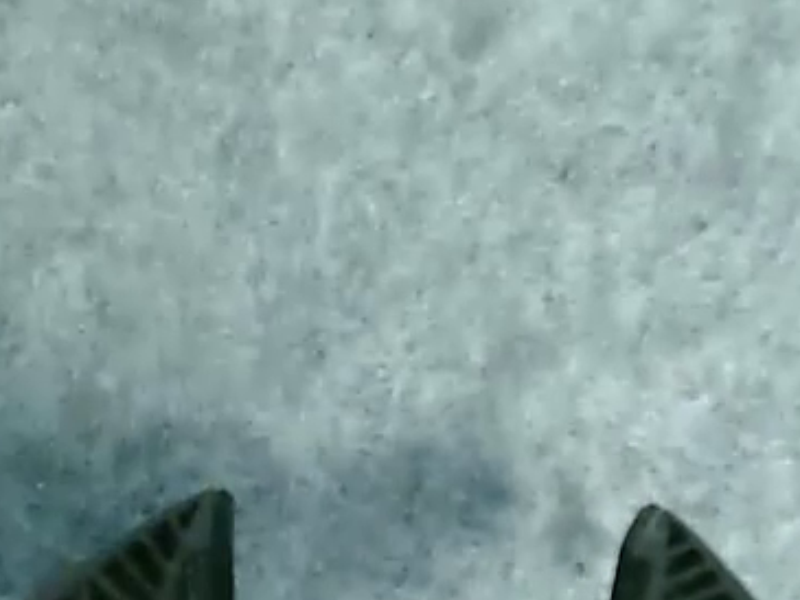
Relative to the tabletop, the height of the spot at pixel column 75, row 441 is zero centimetres.
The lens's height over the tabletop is fourteen centimetres.
